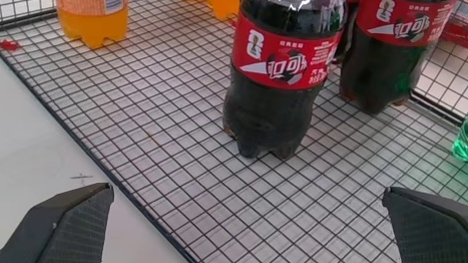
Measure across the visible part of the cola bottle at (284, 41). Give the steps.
Physical size ≈ 6.1 cm
Edges: (234, 34), (335, 49)
Size in pixels = √((335 − 234)² + (49 − 34)²) = 102 px
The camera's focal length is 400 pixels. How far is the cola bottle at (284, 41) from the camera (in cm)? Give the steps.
Distance = focal length × physical size / size in pixels = 400 × 6.1 / 102 = 23.9 cm
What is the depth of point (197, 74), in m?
0.354
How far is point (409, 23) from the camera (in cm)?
27.4
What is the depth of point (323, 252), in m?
0.242
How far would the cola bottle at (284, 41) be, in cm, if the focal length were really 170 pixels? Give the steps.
Distance = focal length × physical size / size in pixels = 170 × 6.1 / 102 = 10.2 cm
